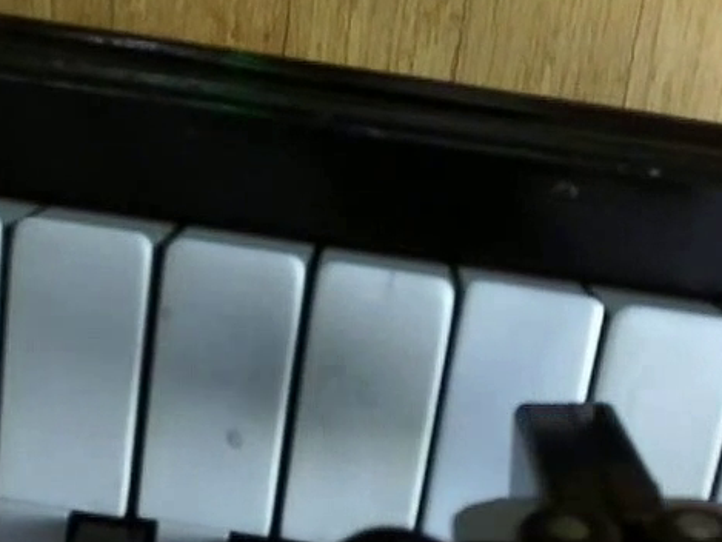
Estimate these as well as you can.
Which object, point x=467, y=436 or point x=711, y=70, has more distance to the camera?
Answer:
point x=711, y=70
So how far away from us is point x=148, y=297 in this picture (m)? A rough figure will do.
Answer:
0.18
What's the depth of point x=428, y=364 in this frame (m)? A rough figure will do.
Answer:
0.18
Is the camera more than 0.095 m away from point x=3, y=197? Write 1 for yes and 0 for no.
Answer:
1
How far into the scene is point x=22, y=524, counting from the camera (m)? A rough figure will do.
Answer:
0.19
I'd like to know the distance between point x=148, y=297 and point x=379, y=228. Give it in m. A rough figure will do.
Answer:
0.04
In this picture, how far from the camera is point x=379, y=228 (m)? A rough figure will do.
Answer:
0.19
